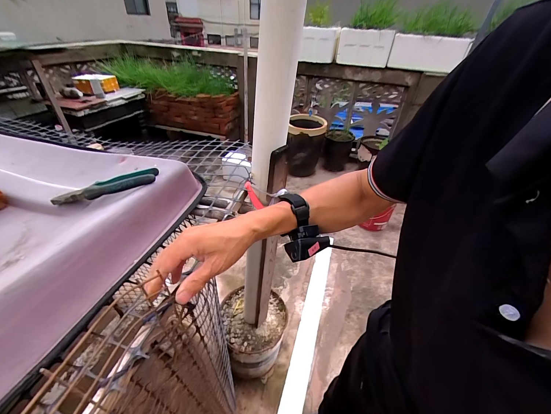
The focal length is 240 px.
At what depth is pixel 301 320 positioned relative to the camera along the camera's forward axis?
4.481 feet

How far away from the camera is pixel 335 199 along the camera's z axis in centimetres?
37.2

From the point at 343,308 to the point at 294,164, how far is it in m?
1.501

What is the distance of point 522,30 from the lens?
0.589 feet

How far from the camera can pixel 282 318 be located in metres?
1.018

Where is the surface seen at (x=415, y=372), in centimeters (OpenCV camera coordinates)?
(17.4, 20.5, 29.9)

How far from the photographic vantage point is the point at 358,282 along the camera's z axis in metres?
1.569

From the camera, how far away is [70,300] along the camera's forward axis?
0.307m

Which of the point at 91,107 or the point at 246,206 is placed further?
the point at 91,107

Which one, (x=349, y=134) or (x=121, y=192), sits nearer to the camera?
(x=121, y=192)

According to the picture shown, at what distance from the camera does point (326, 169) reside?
107.14 inches

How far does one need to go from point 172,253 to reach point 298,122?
2.336 metres

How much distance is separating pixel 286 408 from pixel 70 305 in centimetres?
110.6

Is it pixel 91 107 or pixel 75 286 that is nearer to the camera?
pixel 75 286

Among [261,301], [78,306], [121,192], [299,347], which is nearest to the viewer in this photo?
[78,306]

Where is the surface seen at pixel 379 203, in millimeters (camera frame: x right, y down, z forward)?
(165, -6, 384)

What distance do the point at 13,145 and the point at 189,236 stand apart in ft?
2.562

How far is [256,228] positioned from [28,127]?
3.922ft

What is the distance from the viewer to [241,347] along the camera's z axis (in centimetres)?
91.0

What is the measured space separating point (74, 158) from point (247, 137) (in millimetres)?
2118

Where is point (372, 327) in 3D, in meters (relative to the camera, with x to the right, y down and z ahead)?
(0.198, 0.246, 0.495)

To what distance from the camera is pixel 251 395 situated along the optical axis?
1065mm

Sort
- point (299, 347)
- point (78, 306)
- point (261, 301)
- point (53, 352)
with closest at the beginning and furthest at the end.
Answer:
point (53, 352)
point (78, 306)
point (261, 301)
point (299, 347)
